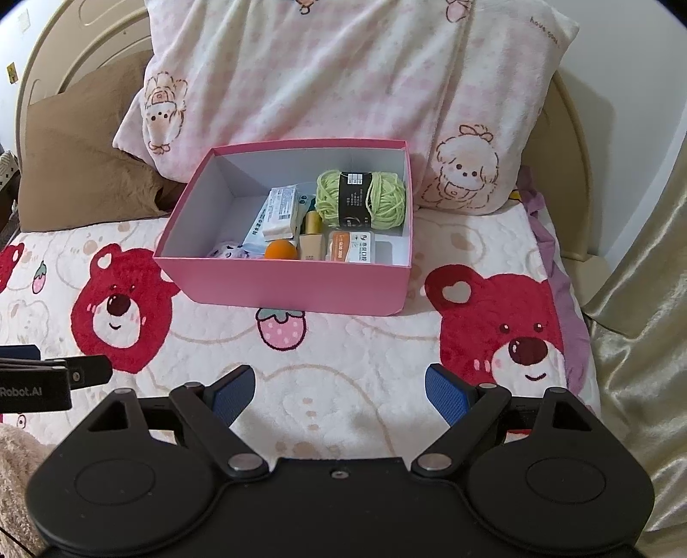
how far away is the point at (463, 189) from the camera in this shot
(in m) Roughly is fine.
0.41
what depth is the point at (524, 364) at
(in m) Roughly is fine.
0.31
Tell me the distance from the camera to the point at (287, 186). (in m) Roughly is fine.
0.47
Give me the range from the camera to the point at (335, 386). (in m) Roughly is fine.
0.33
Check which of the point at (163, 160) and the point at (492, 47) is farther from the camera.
point at (163, 160)
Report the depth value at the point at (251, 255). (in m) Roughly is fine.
0.40
